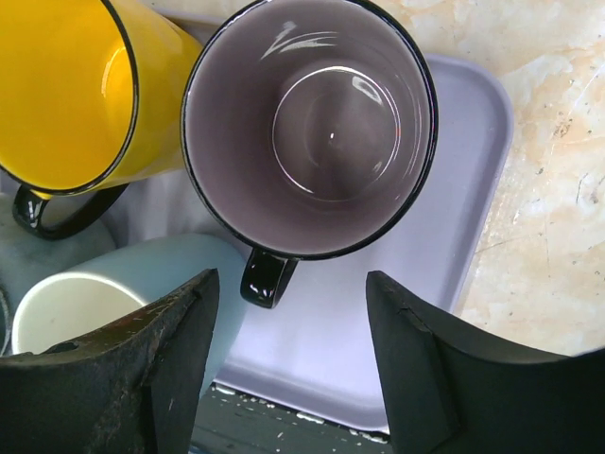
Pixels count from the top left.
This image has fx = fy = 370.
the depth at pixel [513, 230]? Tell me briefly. About 20.0 cm from the camera.
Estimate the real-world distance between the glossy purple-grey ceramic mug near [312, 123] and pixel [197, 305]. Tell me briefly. Just about 11.3 cm.
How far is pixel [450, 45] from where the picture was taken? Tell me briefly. Around 18.6 cm.
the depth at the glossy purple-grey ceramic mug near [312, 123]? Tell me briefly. It's roughly 19.1 cm from the lens.
